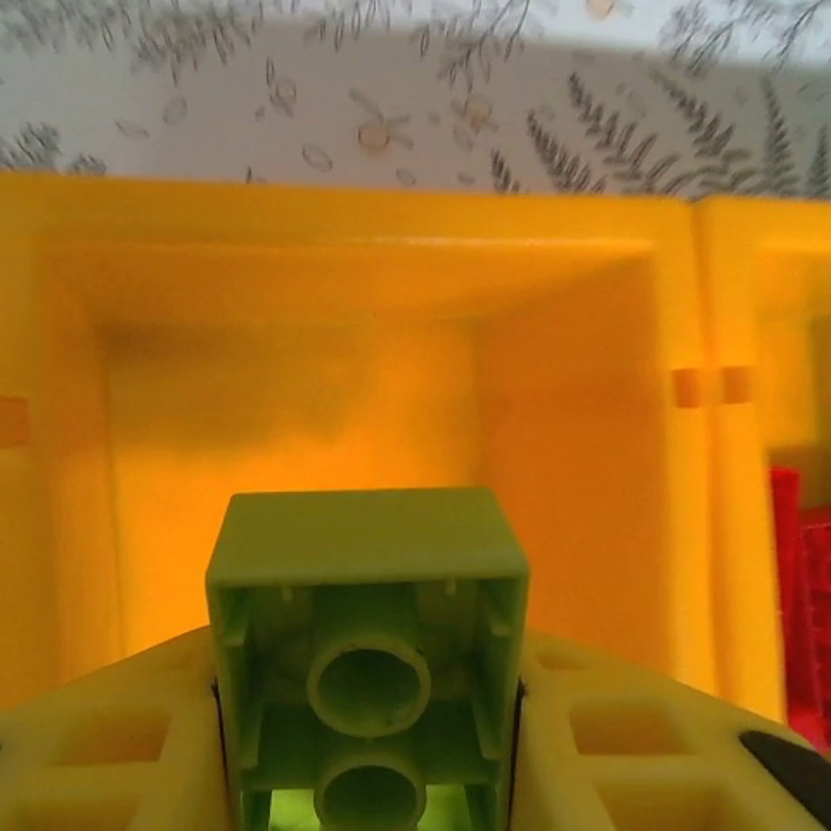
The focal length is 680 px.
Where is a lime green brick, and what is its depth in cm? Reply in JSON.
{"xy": [369, 606], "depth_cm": 7.5}
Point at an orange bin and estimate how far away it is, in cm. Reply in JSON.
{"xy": [187, 345], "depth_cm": 17.1}
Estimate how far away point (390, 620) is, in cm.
7.4
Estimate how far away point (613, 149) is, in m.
0.207
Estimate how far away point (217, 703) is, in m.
0.079
